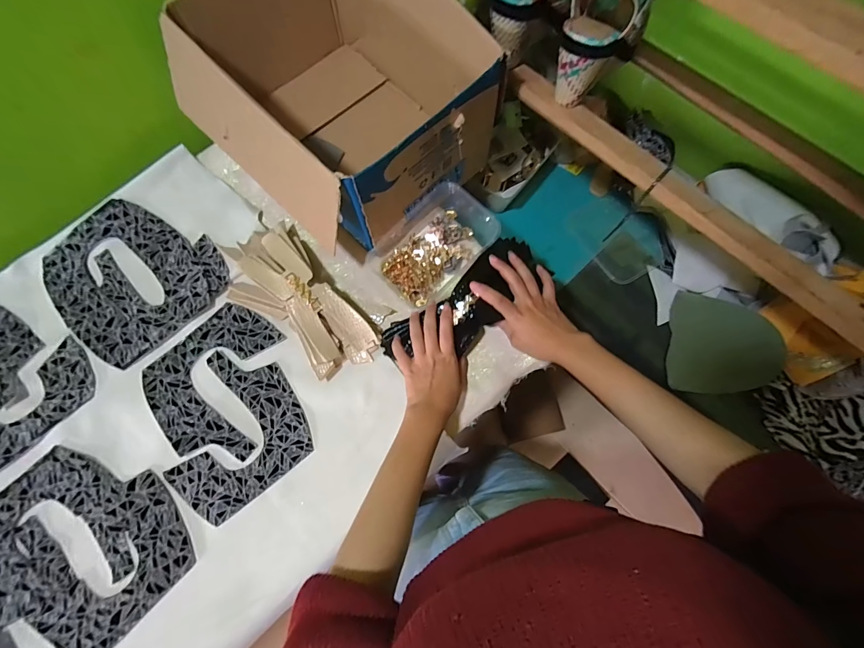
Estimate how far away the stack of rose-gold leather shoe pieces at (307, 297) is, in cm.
52.0
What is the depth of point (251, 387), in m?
0.50
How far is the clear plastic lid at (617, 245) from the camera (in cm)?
71.1
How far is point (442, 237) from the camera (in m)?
0.51
